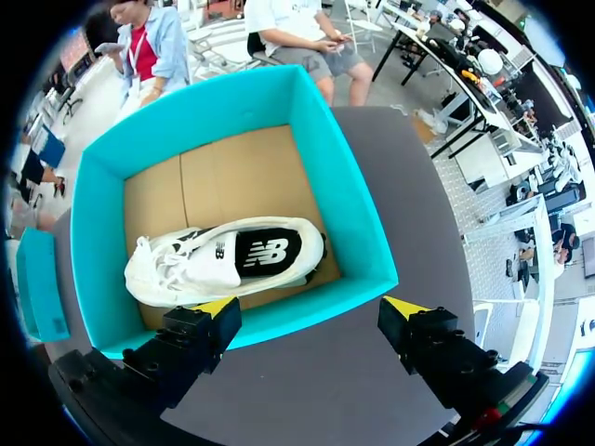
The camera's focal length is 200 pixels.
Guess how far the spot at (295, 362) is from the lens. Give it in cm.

That's 25.5 cm.

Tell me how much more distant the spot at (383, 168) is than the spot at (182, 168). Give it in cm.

8.3 cm farther.

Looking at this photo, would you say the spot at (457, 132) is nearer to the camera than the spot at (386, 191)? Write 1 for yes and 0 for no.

0

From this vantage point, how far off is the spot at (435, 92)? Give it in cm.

About 180.8 cm.

